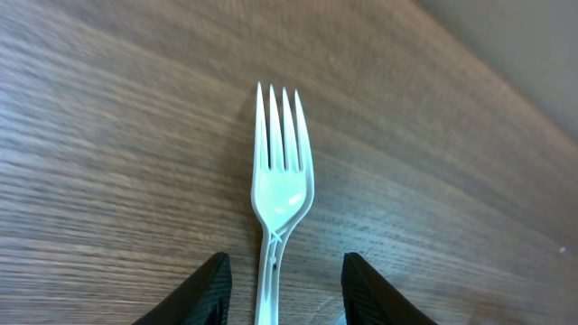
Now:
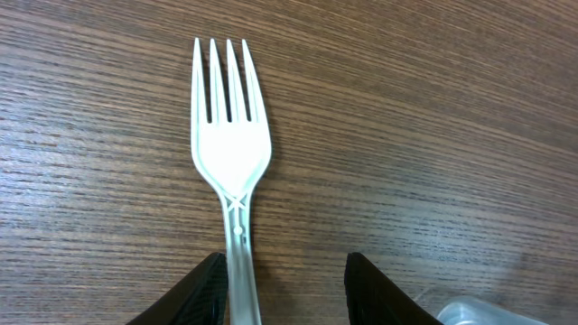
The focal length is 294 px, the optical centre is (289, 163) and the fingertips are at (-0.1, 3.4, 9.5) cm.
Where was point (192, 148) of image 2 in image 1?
[252, 188]
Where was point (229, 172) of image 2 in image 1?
[276, 211]
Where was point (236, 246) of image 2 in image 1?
[269, 272]
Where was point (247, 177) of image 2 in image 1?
[290, 216]
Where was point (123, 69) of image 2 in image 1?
[193, 103]
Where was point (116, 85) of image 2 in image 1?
[186, 116]
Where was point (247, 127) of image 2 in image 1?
[298, 176]
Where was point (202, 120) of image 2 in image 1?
[264, 165]
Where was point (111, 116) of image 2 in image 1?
[177, 146]
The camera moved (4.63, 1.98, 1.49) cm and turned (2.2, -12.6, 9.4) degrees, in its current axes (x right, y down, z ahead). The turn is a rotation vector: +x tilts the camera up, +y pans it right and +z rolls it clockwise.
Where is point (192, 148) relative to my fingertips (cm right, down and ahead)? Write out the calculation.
Match in image 1: (252, 188)
Lens distortion: small
With the camera's turn undone = (252, 188) rotated by (-2.2, 12.6, -9.4) degrees = (322, 200)
Shift in x = 322 − 192 = 130 px
Pixels from centre = 322 − 289 = 33 px
Depth = (focal length × move right − pixels from centre × move ahead) / shift = (294 × 4.63 − 33 × 1.49) / 130 = (1361.22 − 49.17) / 130 = 1312.05 / 130 = 10.1 cm
Right of the camera = (x − centre x) × depth / focal length = (192 − 289) × 10.1 / 294 = -3.3 cm
Down from the camera = (y − centre y) × depth / focal length = (148 − 163) × 10.1 / 294 = -0.5 cm
Offset = (right, down, depth) − fingertips = (-3.3, -0.5, 10.1) − (-0.1, 3.4, 9.5) = (-3.2, -3.9, 0.6) cm
Would closing now pinch that exact spot? no
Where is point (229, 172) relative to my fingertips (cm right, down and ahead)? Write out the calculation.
Match in image 1: (276, 211)
Lens distortion: small
With the camera's turn undone = (276, 211) rotated by (-2.2, 12.6, -9.4) degrees = (350, 220)
Shift in x = 350 − 229 = 121 px
Pixels from centre = 350 − 289 = 61 px
Depth = (focal length × move right − pixels from centre × move ahead) / shift = (294 × 4.63 − 61 × 1.49) / 121 = (1361.22 − 90.89) / 121 = 1270.33 / 121 = 10.5 cm
Right of the camera = (x − centre x) × depth / focal length = (229 − 289) × 10.5 / 294 = -2.1 cm
Down from the camera = (y − centre y) × depth / focal length = (172 − 163) × 10.5 / 294 = 0.3 cm
Offset = (right, down, depth) − fingertips = (-2.1, 0.3, 10.5) − (-0.1, 3.4, 9.5) = (-2.0, -3.1, 1.0) cm
Would closing now pinch that exact spot? no
